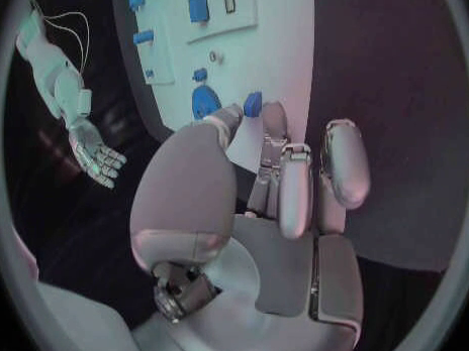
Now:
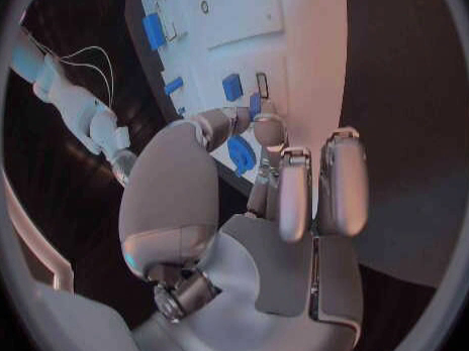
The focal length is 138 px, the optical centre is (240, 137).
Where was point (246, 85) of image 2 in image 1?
[213, 6]
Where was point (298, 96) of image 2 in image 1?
[266, 1]
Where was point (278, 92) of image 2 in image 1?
[245, 0]
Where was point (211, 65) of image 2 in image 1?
[182, 1]
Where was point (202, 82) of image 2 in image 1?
[172, 27]
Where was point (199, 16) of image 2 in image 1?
out of view
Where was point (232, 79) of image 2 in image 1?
out of view
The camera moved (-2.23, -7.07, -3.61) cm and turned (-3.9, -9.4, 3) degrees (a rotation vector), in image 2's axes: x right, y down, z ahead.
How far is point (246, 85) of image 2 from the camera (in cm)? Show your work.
Match in image 1: (213, 6)
Lens distortion: too large to triangulate
Depth by eye ≈ 14.9 cm
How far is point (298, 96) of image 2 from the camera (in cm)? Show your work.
Match in image 1: (266, 1)
Lens distortion: too large to triangulate
Depth by eye ≈ 12.0 cm
